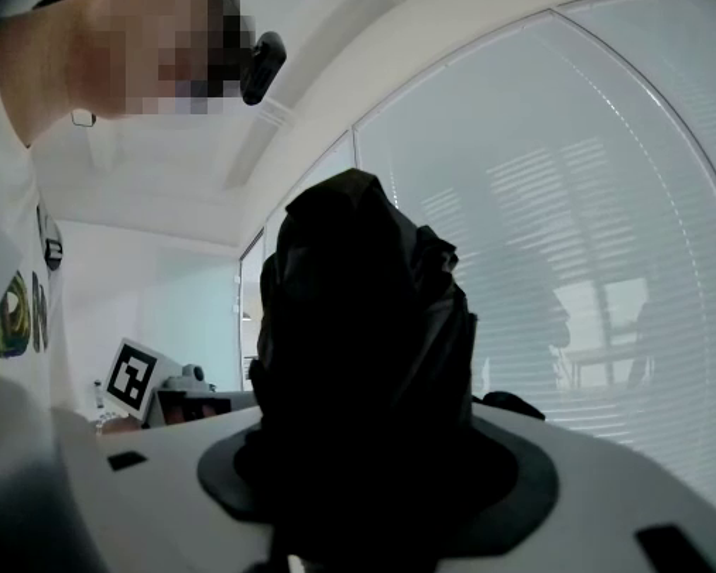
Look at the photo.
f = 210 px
estimated depth of pixel <527, 319>: 404 millimeters.
pixel <574, 417>–pixel <192, 271> distance: 3041 millimeters.
nearer the camera, pixel <523, 144> or pixel <278, 177>: Pixel <523, 144>.
pixel <192, 271> to pixel <574, 417> depth separation: 1876 millimeters.
camera range to pixel <417, 109>: 712 millimeters.
range to pixel <281, 209>: 1542 millimeters.
